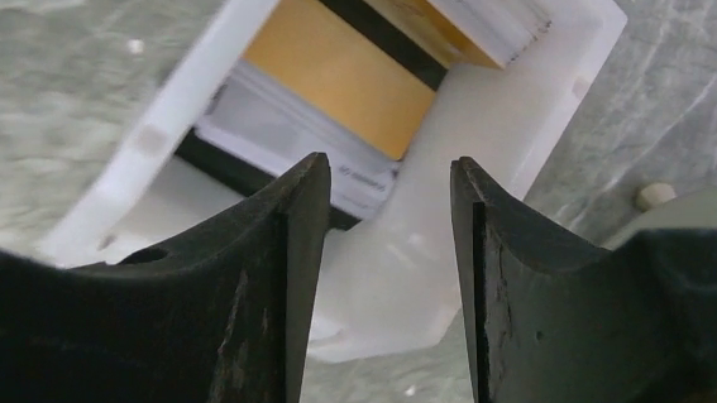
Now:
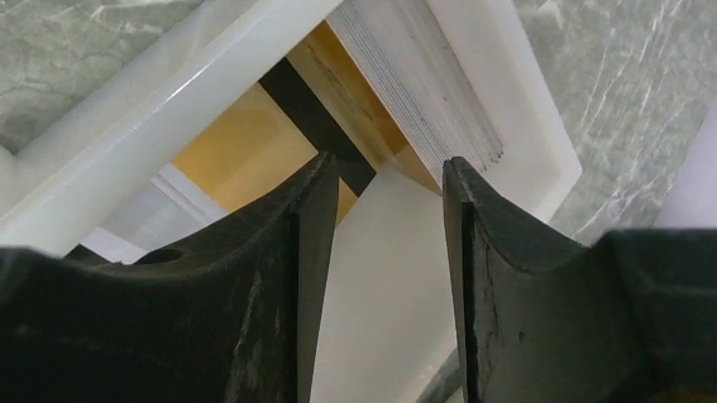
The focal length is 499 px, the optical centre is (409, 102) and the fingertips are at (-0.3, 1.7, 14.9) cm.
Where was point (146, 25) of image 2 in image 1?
out of view
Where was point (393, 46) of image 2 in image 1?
out of view
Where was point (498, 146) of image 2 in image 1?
[543, 16]
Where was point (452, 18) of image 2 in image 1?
out of view
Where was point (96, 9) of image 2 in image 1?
out of view
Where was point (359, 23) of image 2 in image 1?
out of view
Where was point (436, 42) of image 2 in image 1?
out of view
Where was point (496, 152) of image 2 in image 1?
[543, 22]
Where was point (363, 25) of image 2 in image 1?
out of view
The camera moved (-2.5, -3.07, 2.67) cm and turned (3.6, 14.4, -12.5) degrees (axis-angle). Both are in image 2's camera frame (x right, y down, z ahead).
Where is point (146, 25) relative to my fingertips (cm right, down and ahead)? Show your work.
Match in image 1: out of view, so can't triangulate
Depth ≈ 15.3 cm
Right of the camera = (x − centre x) × depth / focal length = (146 − 409) × 15.3 / 499 = -8.1 cm
Down from the camera = (y − centre y) × depth / focal length = (25 − 102) × 15.3 / 499 = -2.4 cm
From the fingertips = (right, down, depth) − fingertips = (-8.1, -2.4, 15.3) − (-0.3, 1.7, 14.9) = (-7.8, -4.1, 0.4) cm
Between the fingers? no
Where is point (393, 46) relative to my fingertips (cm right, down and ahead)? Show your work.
Match in image 1: out of view, so can't triangulate
Depth ≈ 14.4 cm
Right of the camera = (x − centre x) × depth / focal length = (393 − 409) × 14.4 / 499 = -0.5 cm
Down from the camera = (y − centre y) × depth / focal length = (46 − 102) × 14.4 / 499 = -1.6 cm
From the fingertips = (right, down, depth) − fingertips = (-0.5, -1.6, 14.4) − (-0.3, 1.7, 14.9) = (-0.2, -3.3, -0.5) cm
Between the fingers? no
